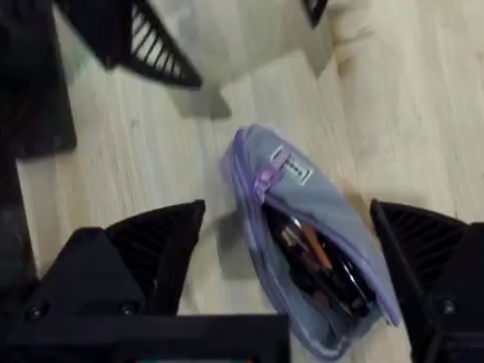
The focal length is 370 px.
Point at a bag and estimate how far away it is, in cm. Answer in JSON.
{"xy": [285, 193], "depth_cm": 30.7}
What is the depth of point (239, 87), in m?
0.391
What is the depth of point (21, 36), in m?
0.348
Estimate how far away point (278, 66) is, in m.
0.389
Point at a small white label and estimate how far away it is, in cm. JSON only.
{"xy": [298, 172], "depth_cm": 33.5}
